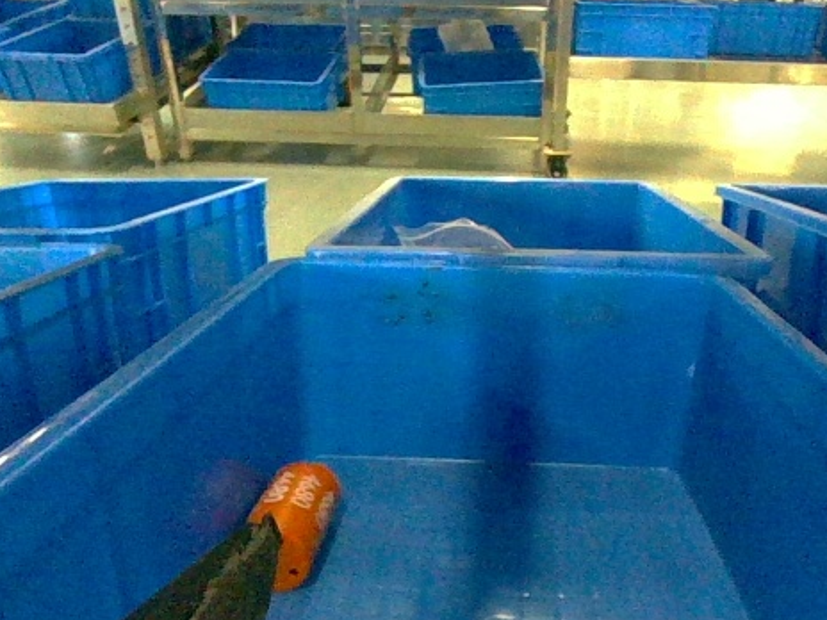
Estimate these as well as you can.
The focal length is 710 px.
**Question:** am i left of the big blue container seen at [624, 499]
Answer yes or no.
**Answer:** Yes.

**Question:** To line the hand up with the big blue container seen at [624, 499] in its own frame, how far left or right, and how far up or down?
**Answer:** Right 8.9 cm; down 25.9 cm.

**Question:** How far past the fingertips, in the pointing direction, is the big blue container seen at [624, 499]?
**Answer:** 32.5 cm.

